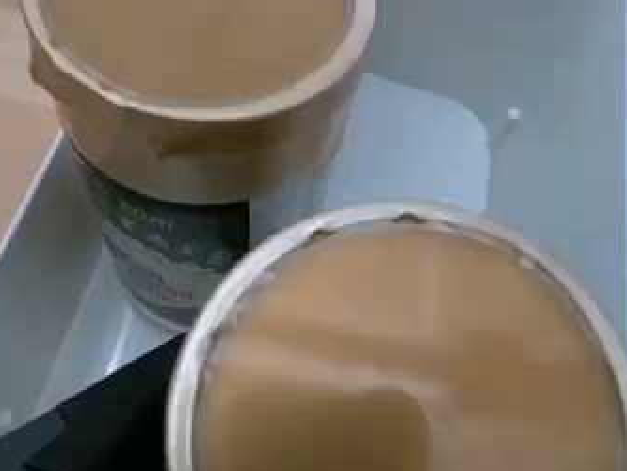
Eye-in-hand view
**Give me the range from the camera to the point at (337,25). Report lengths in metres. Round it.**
That's 0.10 m.

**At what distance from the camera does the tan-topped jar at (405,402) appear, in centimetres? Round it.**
I'd say 7 cm.

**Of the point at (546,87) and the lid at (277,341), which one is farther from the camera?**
The point at (546,87) is the farther one.

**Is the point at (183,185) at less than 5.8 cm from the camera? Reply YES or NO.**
NO.

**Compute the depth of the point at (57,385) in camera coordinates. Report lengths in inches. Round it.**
About 7 in.

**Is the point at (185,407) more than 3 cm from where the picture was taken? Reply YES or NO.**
YES.

